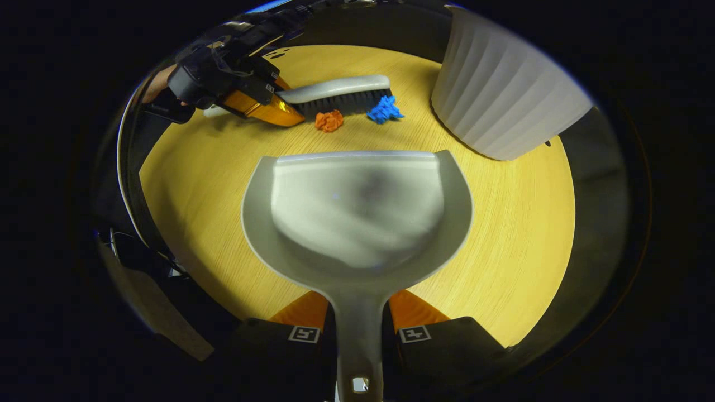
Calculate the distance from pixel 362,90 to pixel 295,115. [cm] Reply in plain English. Around 9.7 centimetres.
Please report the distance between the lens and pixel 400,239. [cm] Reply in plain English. It's 15.9 centimetres away.
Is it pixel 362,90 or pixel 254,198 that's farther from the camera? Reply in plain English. My answer is pixel 362,90.
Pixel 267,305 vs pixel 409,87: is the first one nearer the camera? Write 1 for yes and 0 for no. 1
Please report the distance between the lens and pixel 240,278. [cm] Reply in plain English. 18.2 centimetres.
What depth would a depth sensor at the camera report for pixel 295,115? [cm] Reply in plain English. Approximately 20.3 centimetres.
